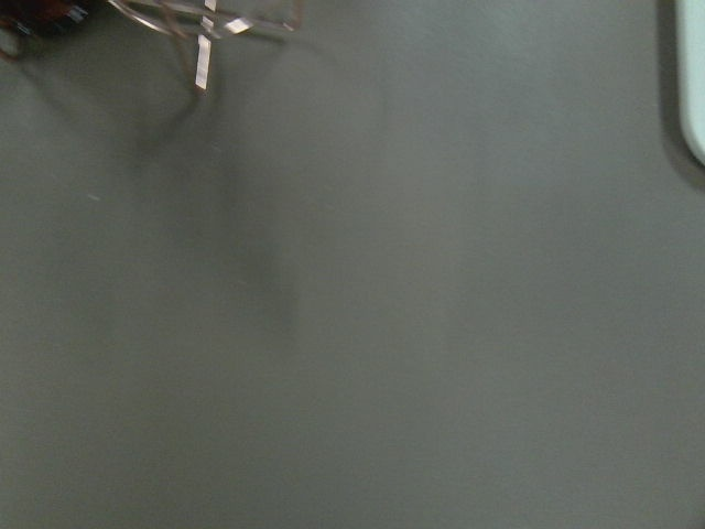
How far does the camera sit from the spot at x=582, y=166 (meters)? Around 0.291 meters
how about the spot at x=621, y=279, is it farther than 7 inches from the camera Yes
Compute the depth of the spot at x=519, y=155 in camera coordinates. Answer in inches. Around 11.2 inches
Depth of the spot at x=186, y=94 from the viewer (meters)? Around 0.262 meters
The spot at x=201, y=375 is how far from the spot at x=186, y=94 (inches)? Around 5.6 inches
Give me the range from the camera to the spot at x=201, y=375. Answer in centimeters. Around 25.0 centimeters
